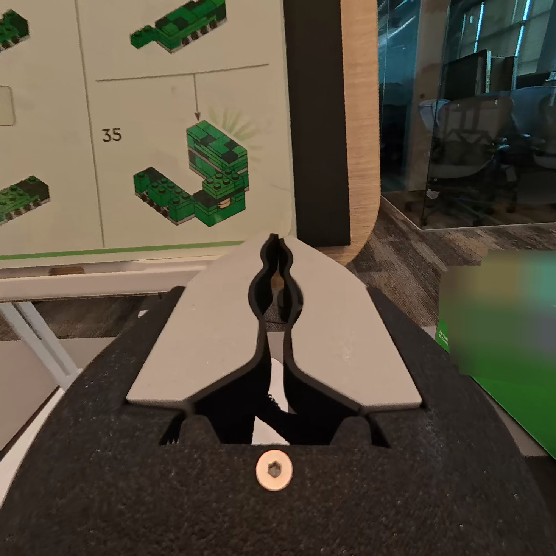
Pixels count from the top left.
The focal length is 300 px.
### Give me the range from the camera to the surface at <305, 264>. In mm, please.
106 mm.

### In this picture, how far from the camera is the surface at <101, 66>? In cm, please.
14 cm.

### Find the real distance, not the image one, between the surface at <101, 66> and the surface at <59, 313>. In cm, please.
199 cm.

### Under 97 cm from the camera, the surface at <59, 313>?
No.

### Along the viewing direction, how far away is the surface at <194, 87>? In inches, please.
5 in.

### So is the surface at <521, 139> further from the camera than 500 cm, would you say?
No.

